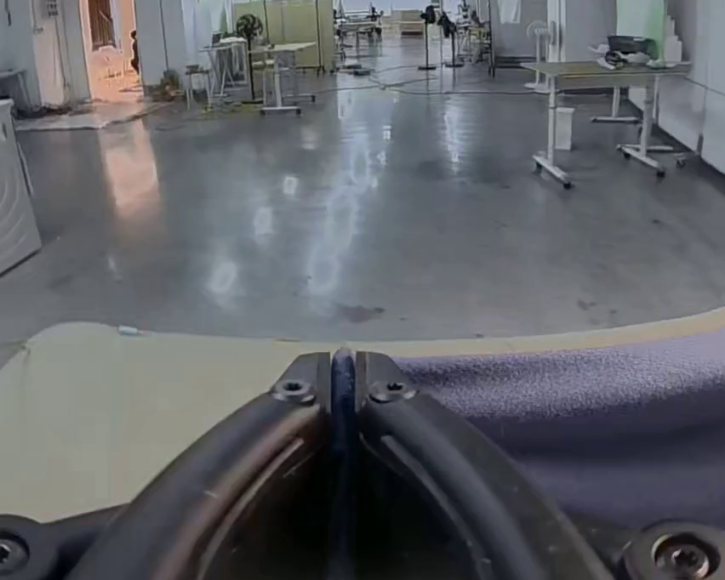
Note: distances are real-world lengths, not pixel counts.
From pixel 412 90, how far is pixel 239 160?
9.429ft

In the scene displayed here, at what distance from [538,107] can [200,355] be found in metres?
4.739

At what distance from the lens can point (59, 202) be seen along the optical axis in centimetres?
293.7

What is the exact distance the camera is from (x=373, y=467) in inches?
3.78

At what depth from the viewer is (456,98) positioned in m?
5.185

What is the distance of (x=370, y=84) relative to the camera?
19.315 feet

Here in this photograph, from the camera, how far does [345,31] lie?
19.973 feet

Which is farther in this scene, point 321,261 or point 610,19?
point 610,19

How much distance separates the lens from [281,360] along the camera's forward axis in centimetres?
96.2

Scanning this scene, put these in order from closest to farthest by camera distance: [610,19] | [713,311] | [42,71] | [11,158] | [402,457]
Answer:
[402,457] → [713,311] → [11,158] → [610,19] → [42,71]

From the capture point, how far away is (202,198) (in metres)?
2.982

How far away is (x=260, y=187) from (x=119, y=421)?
8.121 feet

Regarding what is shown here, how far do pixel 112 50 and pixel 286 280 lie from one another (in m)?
6.075

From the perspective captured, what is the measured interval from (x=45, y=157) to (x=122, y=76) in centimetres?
300.3

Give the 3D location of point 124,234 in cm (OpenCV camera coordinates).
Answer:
(-134.2, -25.7, 253.4)

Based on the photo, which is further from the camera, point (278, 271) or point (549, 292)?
point (278, 271)

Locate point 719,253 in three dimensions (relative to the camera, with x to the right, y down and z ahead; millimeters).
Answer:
(1707, -50, 1952)

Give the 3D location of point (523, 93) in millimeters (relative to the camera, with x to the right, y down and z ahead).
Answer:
(1939, -2213, 5168)

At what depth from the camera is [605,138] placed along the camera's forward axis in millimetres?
3640

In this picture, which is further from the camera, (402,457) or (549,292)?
(549,292)

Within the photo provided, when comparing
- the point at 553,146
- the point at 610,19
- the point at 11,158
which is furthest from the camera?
the point at 610,19

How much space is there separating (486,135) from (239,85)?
3515 millimetres

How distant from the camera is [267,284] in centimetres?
208.8
